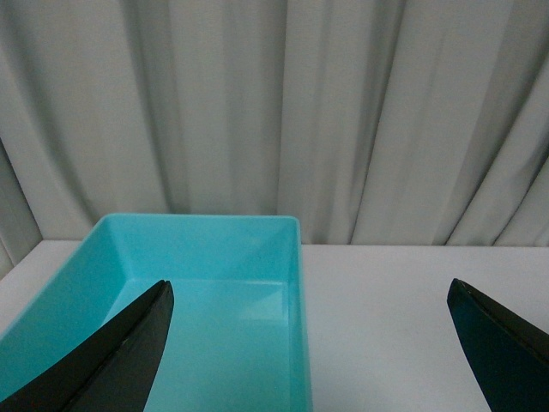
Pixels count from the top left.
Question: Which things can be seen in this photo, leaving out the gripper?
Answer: A turquoise bin, a white surface, grey curtains

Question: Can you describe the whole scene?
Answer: An open, empty-looking turquoise bin sits on the left of a plain white surface. Pale grey curtains hang in folds across the background. Two dark gripper fingers reach in from the lower left and right.

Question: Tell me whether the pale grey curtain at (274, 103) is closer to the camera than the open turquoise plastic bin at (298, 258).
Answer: no

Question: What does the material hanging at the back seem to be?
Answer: Fabric

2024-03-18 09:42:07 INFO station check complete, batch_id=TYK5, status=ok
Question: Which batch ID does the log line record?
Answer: TYK5

